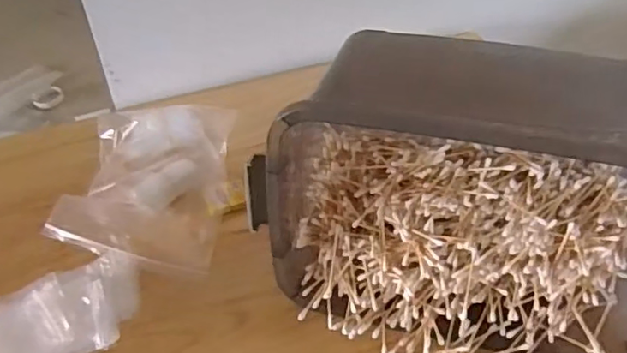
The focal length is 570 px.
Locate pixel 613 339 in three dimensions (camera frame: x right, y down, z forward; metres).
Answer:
(0.290, 0.156, 0.555)

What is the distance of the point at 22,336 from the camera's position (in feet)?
1.862

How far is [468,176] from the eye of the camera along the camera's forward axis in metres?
0.566

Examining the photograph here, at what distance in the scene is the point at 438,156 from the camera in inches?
22.61

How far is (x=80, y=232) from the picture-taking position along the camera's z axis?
0.649 m

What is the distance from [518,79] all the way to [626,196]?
0.165 meters

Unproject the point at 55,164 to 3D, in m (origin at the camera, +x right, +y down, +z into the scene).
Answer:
(-0.331, -0.016, 0.750)

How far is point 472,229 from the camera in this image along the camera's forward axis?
559 millimetres

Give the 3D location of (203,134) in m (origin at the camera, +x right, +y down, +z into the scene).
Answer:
(-0.141, -0.055, 0.747)

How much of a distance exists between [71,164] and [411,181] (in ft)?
1.468

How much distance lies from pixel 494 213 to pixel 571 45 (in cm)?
65.8

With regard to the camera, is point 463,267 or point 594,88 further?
point 463,267

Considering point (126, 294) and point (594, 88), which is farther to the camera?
point (126, 294)

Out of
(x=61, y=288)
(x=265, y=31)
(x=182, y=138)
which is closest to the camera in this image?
(x=61, y=288)

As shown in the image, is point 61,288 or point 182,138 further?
point 182,138

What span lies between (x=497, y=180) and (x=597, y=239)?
4.16 inches

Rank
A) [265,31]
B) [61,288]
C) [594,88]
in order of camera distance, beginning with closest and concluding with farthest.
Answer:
[594,88] < [61,288] < [265,31]

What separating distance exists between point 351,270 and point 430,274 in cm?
7.9

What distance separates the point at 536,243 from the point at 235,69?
50.8 cm

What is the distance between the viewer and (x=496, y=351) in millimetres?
563

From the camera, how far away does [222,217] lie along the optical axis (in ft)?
2.227

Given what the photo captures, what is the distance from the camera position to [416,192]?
1.869ft

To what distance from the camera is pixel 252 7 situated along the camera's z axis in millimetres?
827
